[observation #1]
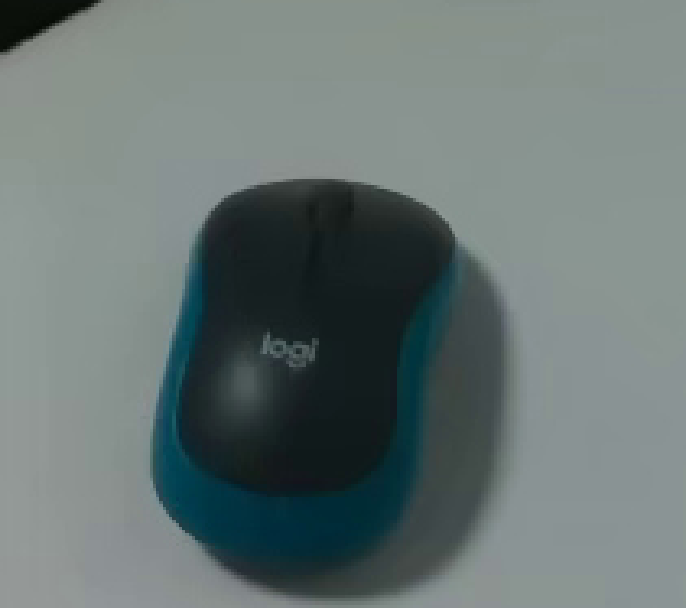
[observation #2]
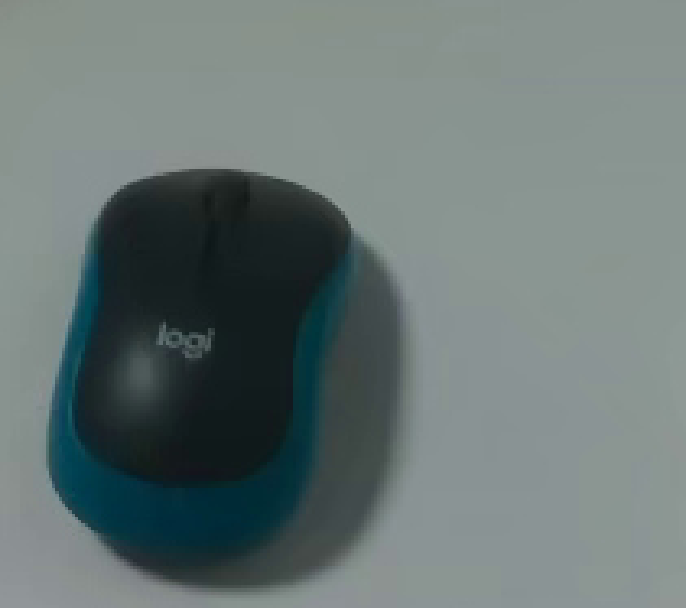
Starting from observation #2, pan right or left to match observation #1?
left
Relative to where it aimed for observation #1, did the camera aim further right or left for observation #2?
right
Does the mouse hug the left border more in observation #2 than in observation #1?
yes
